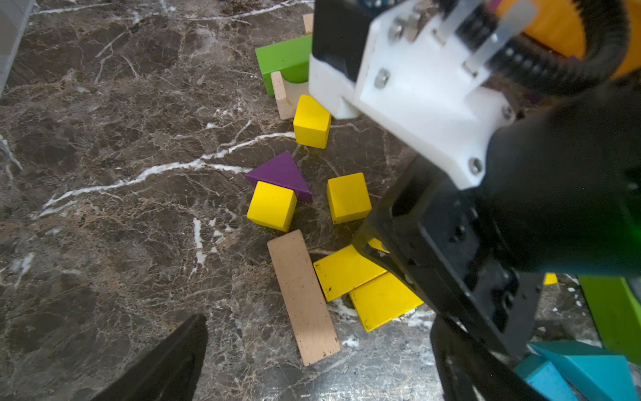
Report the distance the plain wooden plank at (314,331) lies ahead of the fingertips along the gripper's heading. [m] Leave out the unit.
0.045
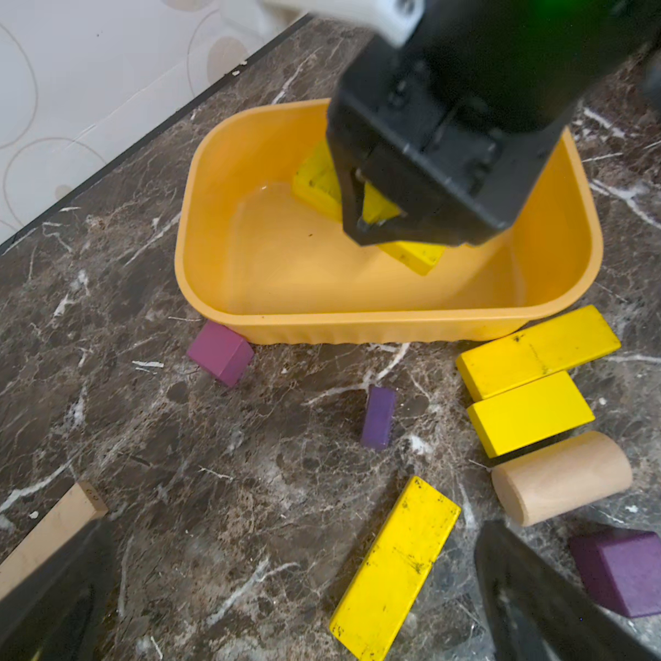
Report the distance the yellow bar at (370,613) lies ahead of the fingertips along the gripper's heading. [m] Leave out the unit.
0.048
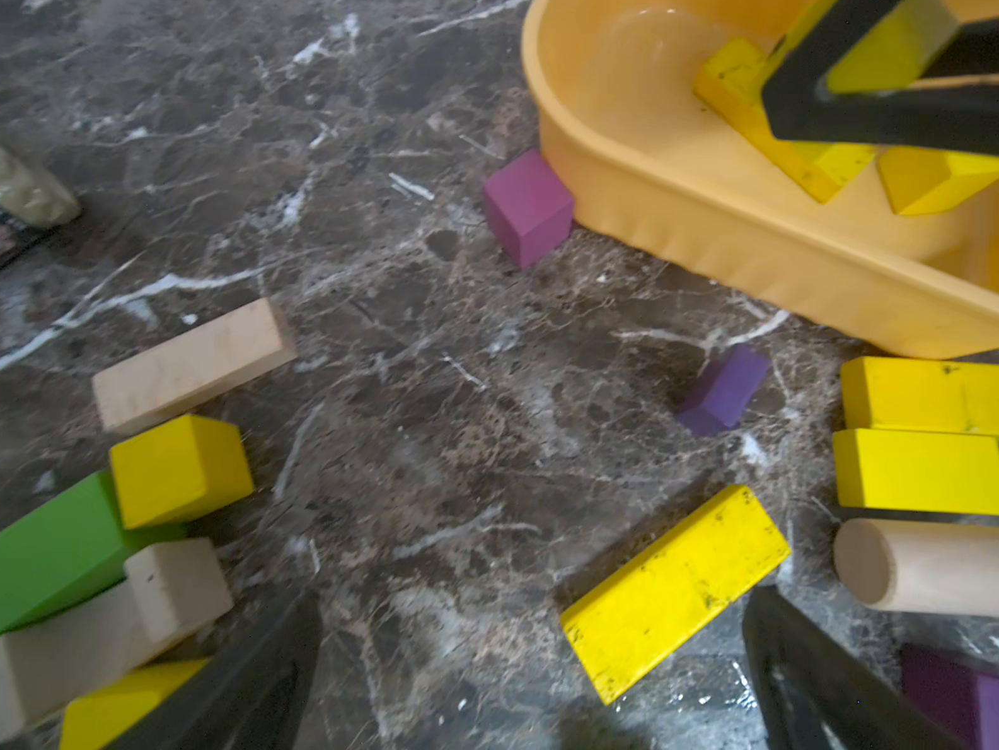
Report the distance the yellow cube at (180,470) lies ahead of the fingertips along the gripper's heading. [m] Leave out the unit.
0.060
